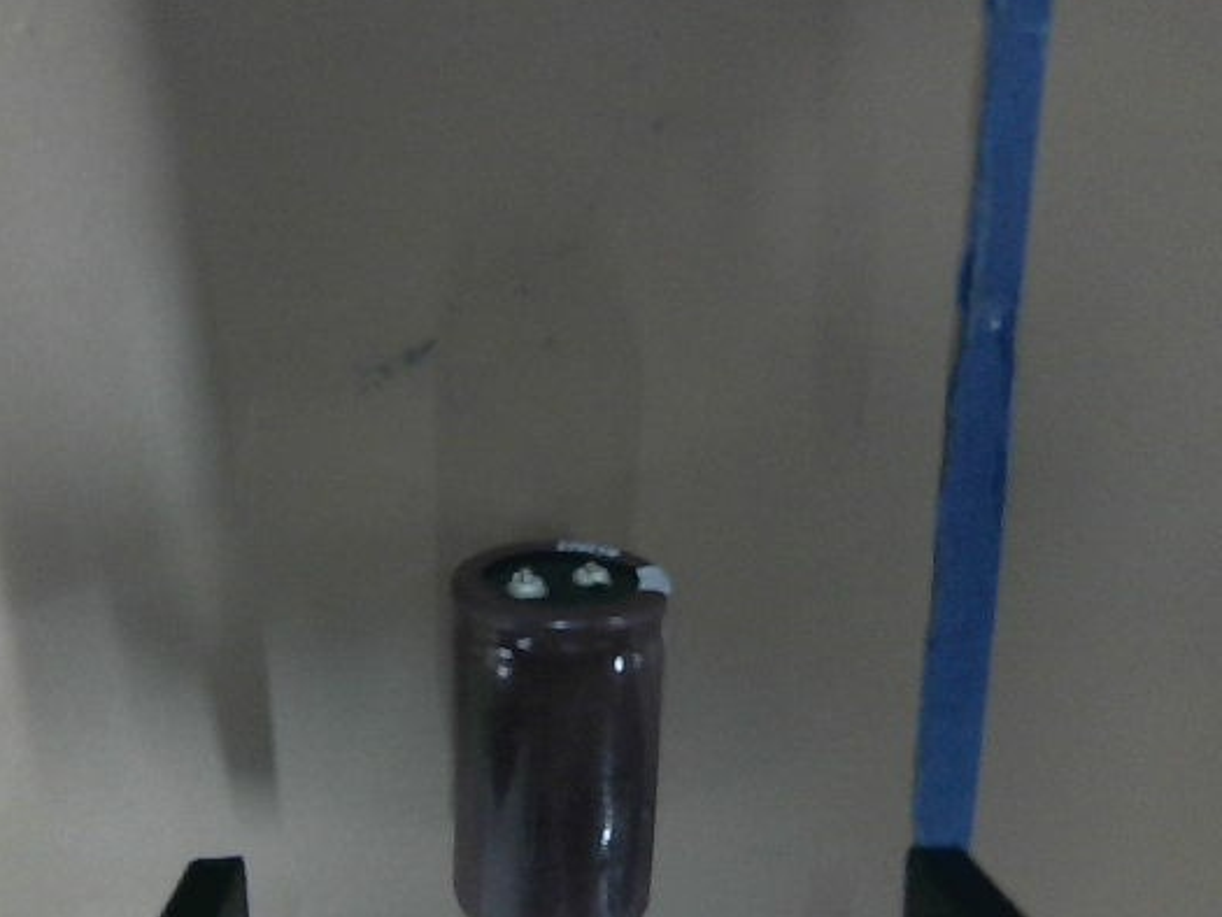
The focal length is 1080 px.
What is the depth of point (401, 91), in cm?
14.4
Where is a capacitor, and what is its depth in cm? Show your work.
Location: (557, 617)
Endpoints: (457, 745), (657, 745)
Size in the image = 657 − 457 = 200 px
Actual size ≈ 2.8 cm
Distance from the camera = focal length × actual size / size in the image = 1080 × 2.8 / 200 = 15.1 cm
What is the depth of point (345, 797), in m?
0.174
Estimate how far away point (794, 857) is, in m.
0.182
